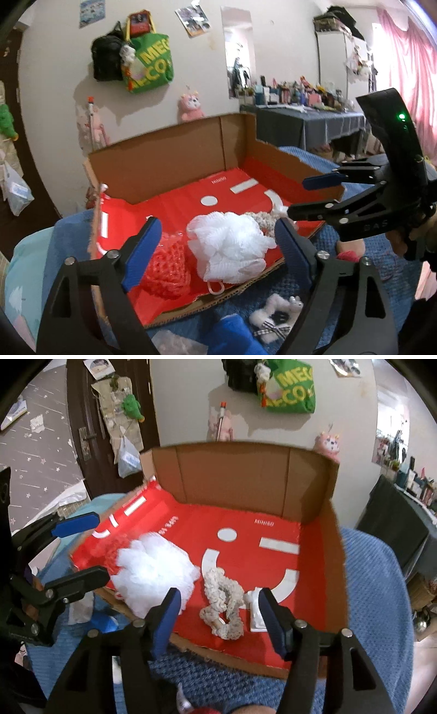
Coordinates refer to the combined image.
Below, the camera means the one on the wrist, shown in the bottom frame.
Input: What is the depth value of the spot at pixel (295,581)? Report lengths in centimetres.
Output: Approximately 20.1 cm.
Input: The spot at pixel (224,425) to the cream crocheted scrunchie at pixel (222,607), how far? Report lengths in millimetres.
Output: Approximately 1152 mm.
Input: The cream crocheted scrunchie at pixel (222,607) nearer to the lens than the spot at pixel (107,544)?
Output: Yes.
